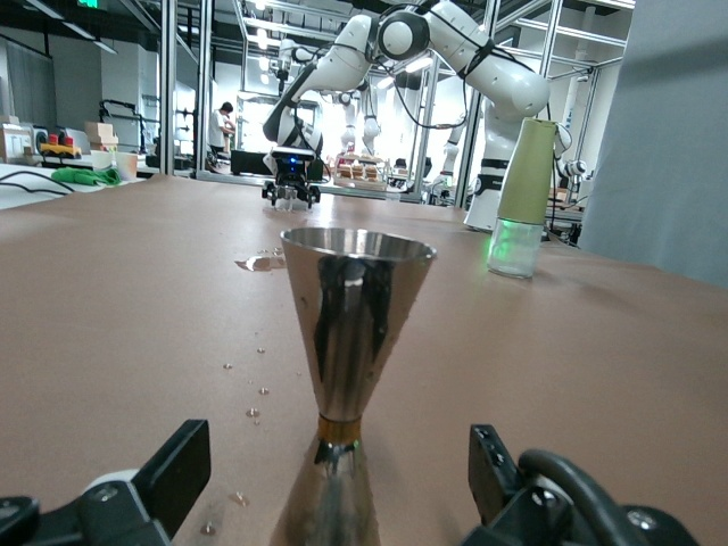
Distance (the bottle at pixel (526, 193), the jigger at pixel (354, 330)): 582 millimetres
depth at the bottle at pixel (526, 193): 644 millimetres
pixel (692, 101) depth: 1504 millimetres
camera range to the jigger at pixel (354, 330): 131 millimetres
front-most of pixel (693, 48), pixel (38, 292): Pixel (38, 292)
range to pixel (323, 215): 1092 millimetres
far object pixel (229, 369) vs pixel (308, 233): Pixel (229, 369)
